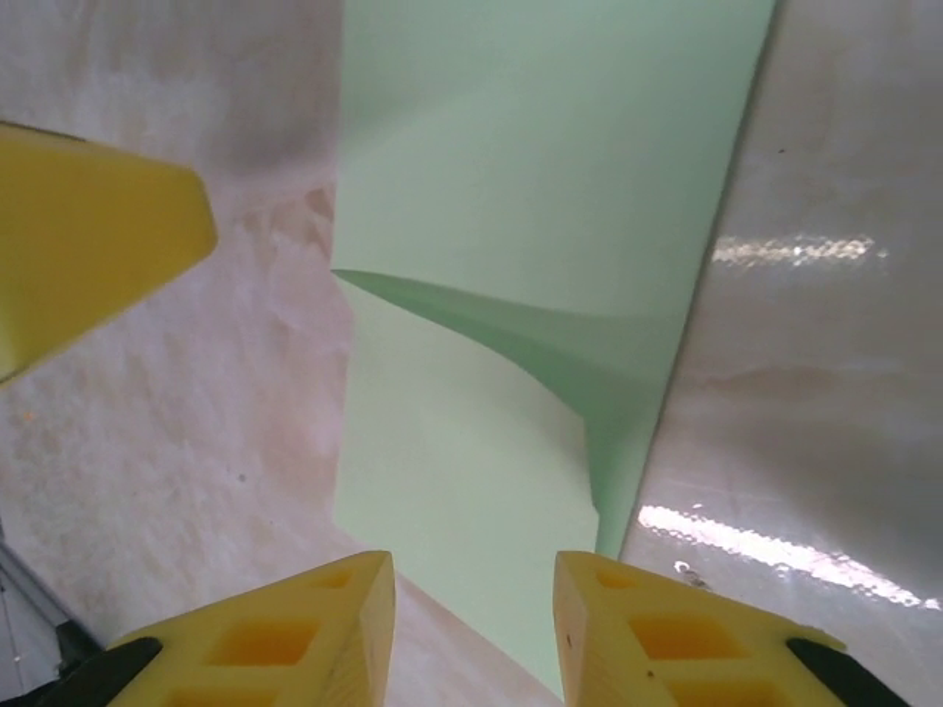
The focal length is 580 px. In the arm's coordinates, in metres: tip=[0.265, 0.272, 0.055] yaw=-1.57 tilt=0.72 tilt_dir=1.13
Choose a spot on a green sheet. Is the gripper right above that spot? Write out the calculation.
Green sheet: pixel (538, 146)
Where the gripper would land: (603, 489)
Gap right in the image: about -0.016 m
Gap up in the image: about 0.074 m
Image right, in the arm's axes = (cos(yaw), sin(yaw)) = (cos(-1.57), sin(-1.57)) = (0.001, -1.000)
Image up, in the arm's axes = (-sin(yaw), cos(yaw)) = (1.000, 0.001)
Move = gap right * image right + gap up * image up = -0.016 * (0.001, -1.000) + 0.074 * (1.000, 0.001) = (0.074, 0.016) m
Target = tip + move = (0.265, 0.272) + (0.074, 0.016) = (0.339, 0.288) m
Distance to move = sqrt(0.074^2 + 0.016^2) = 0.076 m
Lined up (within 0.02 m)? 0.076 >= 0.02, so no
